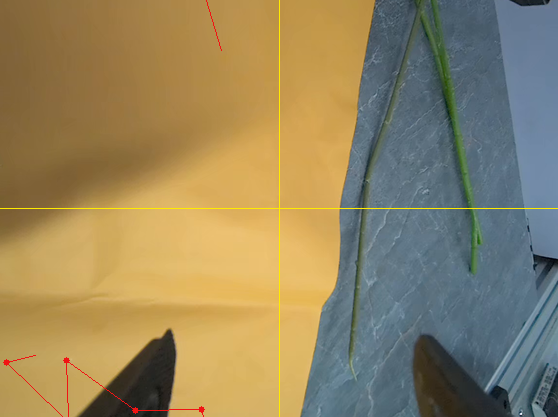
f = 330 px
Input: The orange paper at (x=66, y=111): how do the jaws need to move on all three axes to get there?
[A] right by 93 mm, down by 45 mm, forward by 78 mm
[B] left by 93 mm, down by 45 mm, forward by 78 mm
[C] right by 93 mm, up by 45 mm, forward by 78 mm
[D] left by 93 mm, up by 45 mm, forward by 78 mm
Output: [D] left by 93 mm, up by 45 mm, forward by 78 mm
